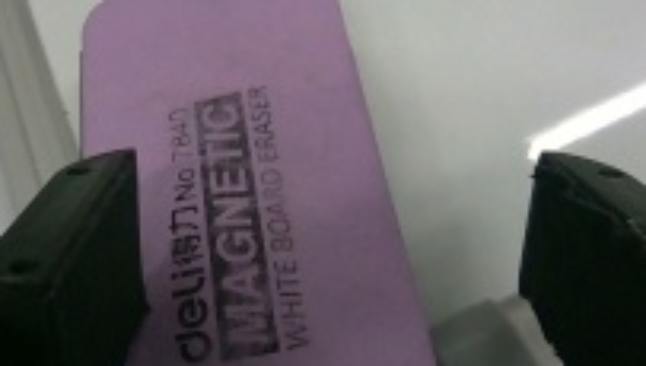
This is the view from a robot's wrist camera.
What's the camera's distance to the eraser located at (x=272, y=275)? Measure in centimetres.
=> The eraser located at (x=272, y=275) sits about 9.7 centimetres away.
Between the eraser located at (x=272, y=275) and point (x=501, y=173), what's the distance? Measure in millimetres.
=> My estimate is 67 millimetres.
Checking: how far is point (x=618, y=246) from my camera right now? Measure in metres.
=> 0.081 metres.
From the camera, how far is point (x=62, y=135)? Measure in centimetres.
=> 15.9 centimetres or so.
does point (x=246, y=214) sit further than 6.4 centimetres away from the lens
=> Yes
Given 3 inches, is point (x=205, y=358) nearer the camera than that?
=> No
